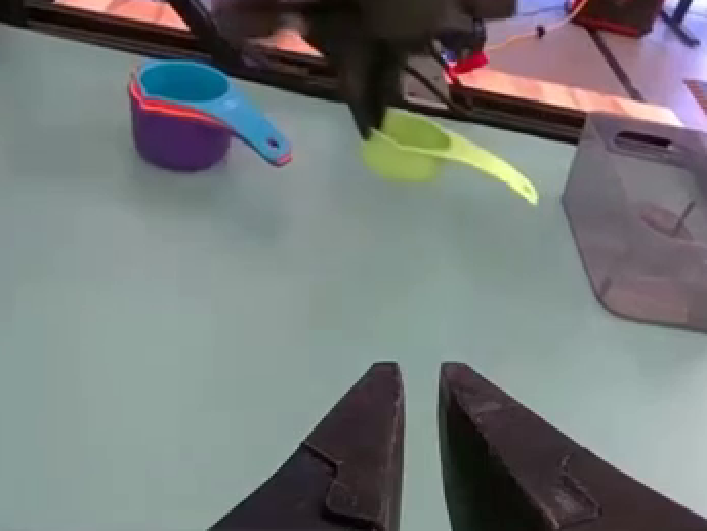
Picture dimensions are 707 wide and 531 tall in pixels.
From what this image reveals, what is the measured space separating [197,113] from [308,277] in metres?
0.149

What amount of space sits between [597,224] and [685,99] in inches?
115.57

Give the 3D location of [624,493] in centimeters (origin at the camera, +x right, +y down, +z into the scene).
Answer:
(2.7, 2.3, 6.5)

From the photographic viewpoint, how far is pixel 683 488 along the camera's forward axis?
0.378 m

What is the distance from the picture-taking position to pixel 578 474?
0.069 metres

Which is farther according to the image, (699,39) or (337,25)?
(699,39)

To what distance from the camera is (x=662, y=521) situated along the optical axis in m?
0.059

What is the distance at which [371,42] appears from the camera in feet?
1.275

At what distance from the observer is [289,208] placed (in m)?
0.524

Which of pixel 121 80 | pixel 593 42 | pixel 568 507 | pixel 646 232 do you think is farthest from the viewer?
pixel 593 42

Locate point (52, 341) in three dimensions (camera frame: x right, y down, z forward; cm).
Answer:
(-17.1, 4.3, 38.1)

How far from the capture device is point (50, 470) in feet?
1.051

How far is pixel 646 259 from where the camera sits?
1.518 ft

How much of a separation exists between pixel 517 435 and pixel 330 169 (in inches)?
20.11

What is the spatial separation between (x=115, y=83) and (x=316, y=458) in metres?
0.620

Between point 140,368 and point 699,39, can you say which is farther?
point 699,39

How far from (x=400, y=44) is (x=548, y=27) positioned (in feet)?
11.121

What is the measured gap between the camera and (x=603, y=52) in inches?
130.43

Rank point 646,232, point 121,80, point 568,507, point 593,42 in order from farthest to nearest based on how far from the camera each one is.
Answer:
point 593,42
point 121,80
point 646,232
point 568,507

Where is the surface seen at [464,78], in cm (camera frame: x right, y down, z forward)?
(12.3, -20.7, 74.2)

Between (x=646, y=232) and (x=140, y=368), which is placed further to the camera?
(x=646, y=232)

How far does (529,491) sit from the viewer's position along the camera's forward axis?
67 mm

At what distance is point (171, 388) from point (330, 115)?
1.190ft
